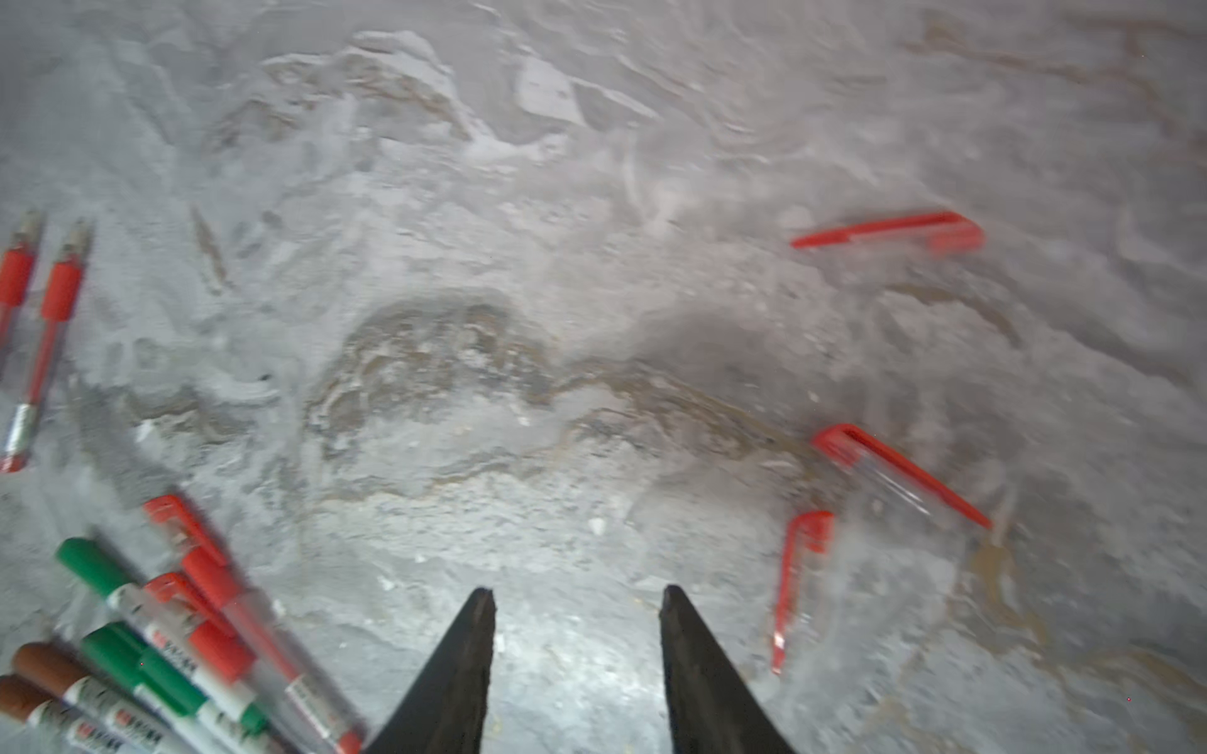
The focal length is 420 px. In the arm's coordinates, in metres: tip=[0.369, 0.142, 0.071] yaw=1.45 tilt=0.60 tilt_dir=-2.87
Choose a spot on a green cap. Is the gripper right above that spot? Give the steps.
Green cap: pixel (82, 556)
Going straight down, the gripper lands at: (623, 535)
Error right in the picture ~ -0.281 m
Error up in the picture ~ -0.031 m
Picture right, in the arm's axes = (cos(yaw), sin(yaw)) = (cos(1.45), sin(1.45)) = (0.121, 0.993)
Picture up, in the arm's axes = (-sin(yaw), cos(yaw)) = (-0.993, 0.121)
Move = error right * picture right + error up * picture up = -0.281 * (0.121, 0.993) + (-0.031) * (-0.993, 0.121) = (-0.003, -0.283) m
Target = tip + move = (0.369, 0.142) + (-0.003, -0.283) = (0.366, -0.141) m
Distance to move = sqrt((-0.003)**2 + (-0.283)**2) = 0.283 m
Lined up (within 0.02 m)? 0.283 >= 0.02, so no
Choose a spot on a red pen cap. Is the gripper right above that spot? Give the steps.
Red pen cap: pixel (215, 642)
Going straight down, the gripper lands at: (623, 535)
Error right in the picture ~ -0.186 m
Error up in the picture ~ -0.058 m
Picture right, in the arm's axes = (cos(yaw), sin(yaw)) = (cos(1.45), sin(1.45)) = (0.121, 0.993)
Picture up, in the arm's axes = (-sin(yaw), cos(yaw)) = (-0.993, 0.121)
Move = error right * picture right + error up * picture up = -0.186 * (0.121, 0.993) + (-0.058) * (-0.993, 0.121) = (0.035, -0.192) m
Target = tip + move = (0.369, 0.142) + (0.035, -0.192) = (0.404, -0.050) m
Distance to move = sqrt(0.035**2 + (-0.192)**2) = 0.195 m
Lined up (within 0.02 m)? 0.195 >= 0.02, so no
